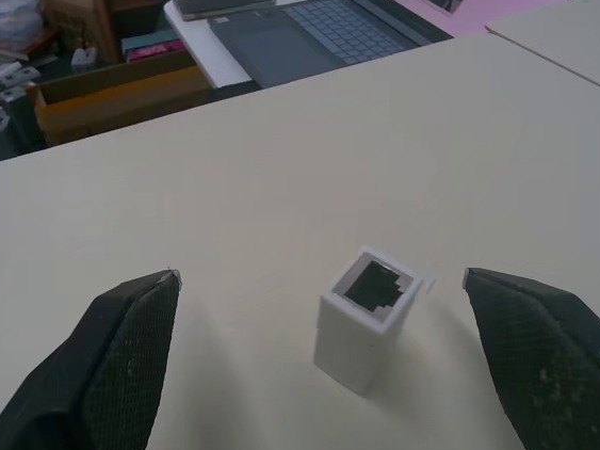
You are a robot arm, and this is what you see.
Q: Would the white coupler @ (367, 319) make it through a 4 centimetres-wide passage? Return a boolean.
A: True
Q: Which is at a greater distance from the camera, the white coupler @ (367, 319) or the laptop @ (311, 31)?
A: The laptop
